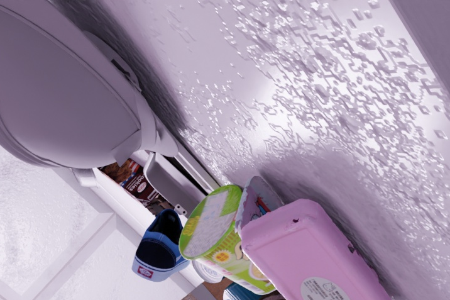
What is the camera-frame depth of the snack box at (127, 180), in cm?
105.4
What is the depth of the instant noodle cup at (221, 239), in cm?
65.8
